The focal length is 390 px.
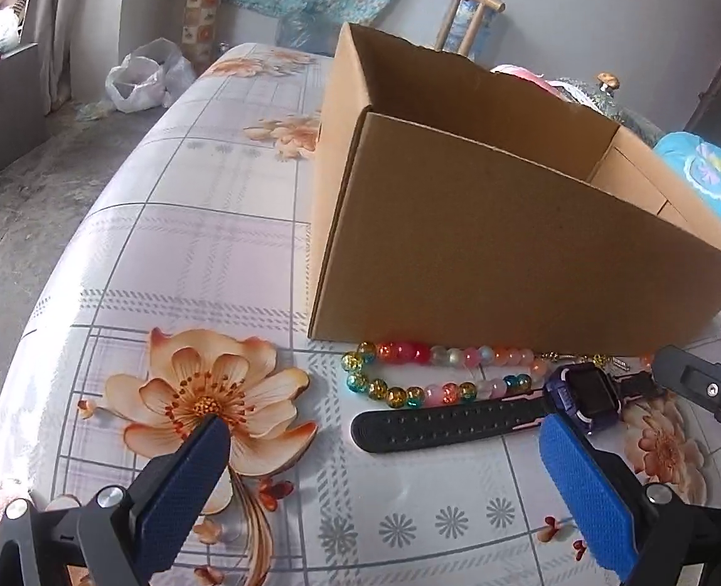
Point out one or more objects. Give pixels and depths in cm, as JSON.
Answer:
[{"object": "cardboard box", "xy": [497, 250], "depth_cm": 14.4}, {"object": "tablecloth", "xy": [234, 237], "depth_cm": 21.8}, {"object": "watch", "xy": [588, 397], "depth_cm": 18.1}]

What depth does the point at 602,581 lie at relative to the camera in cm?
12.0

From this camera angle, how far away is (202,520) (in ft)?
0.37

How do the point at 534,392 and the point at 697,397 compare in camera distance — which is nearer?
the point at 697,397

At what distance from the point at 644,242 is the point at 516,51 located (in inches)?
89.33

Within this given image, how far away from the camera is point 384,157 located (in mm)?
114

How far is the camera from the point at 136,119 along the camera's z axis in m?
1.21

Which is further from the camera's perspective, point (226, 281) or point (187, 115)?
point (187, 115)

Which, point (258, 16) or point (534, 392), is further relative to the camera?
point (258, 16)

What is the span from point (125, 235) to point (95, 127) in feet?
4.67

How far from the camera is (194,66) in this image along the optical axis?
61.52 inches

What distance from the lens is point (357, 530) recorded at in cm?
12.7

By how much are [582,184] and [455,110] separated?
0.23 meters

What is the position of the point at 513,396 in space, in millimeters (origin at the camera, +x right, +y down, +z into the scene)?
(79, 53, 183)

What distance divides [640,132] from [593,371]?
3.051 feet

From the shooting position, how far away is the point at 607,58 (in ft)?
5.42

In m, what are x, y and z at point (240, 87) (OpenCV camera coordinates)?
(-0.142, -0.239, 0.388)

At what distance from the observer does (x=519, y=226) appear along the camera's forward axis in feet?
0.44
